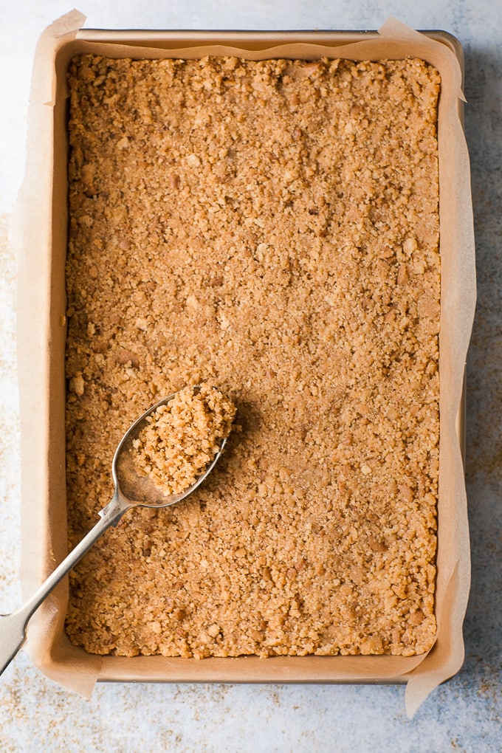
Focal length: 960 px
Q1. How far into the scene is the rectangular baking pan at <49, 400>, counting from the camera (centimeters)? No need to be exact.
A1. 46 centimeters

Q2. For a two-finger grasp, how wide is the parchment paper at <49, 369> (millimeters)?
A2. 217 millimeters

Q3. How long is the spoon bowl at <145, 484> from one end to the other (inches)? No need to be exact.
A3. 3 inches

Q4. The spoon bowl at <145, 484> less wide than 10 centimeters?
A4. Yes

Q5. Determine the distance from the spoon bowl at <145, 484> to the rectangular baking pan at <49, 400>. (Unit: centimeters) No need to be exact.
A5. 6 centimeters

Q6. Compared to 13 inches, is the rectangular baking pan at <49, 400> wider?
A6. No

